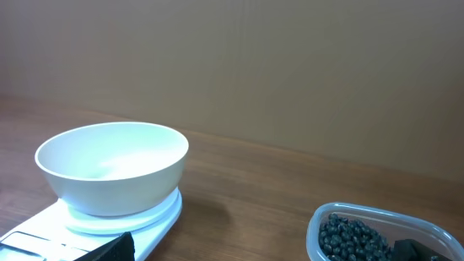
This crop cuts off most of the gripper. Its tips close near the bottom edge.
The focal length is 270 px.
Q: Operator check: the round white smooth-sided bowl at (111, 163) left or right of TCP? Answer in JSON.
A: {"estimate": "left"}
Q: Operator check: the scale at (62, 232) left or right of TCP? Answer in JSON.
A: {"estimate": "left"}
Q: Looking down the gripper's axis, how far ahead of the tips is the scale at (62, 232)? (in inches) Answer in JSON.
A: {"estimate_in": 6.5}
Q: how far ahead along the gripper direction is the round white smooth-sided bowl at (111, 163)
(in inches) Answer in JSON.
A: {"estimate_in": 11.1}
